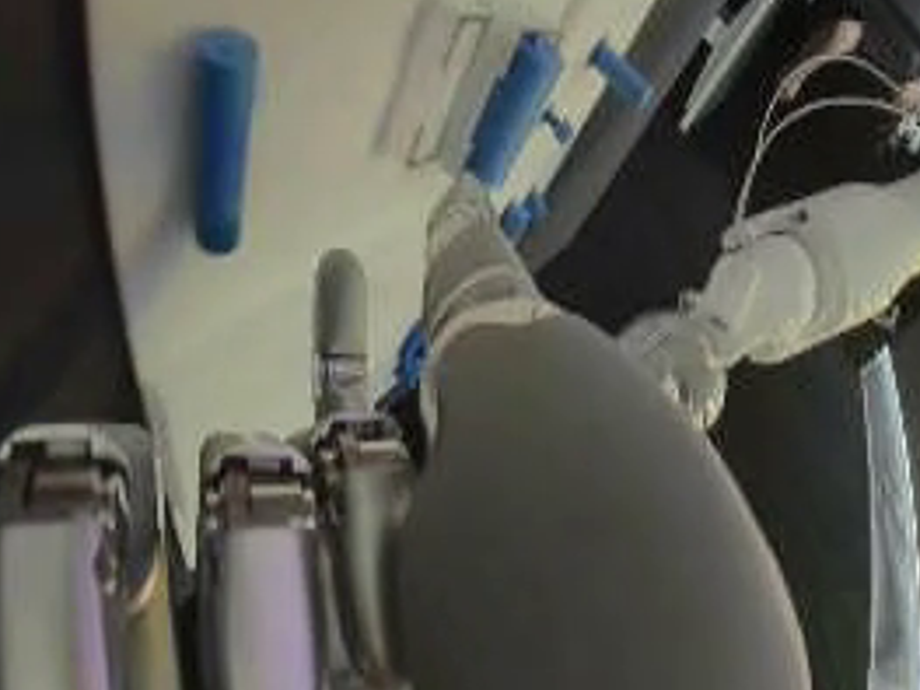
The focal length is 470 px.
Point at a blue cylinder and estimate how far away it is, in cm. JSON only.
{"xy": [222, 57], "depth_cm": 8.7}
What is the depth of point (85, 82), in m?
0.08
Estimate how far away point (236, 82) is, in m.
0.09
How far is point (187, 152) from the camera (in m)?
0.11
